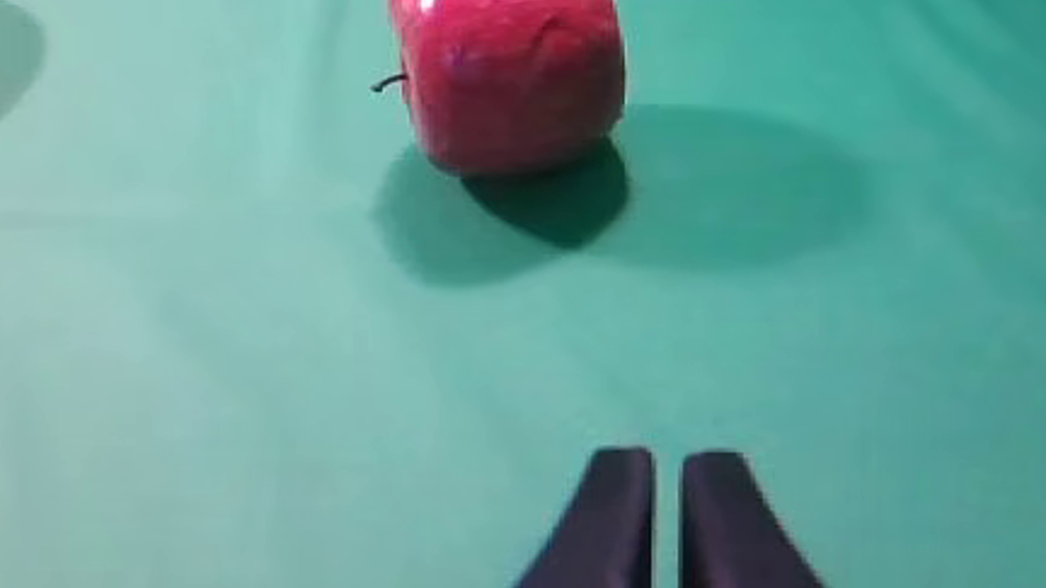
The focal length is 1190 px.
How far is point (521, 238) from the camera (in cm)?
37.6
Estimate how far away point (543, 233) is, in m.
0.38
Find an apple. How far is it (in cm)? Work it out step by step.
Pixel: (507, 52)
Opposite edges: (400, 58), (623, 58)
Apparent span = 623 - 400 = 223 px
Actual span ≈ 6.7 cm
Distance = focal length · actual span / apparent span = 1190 · 6.7 / 223 = 35.8 cm
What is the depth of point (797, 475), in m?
0.29
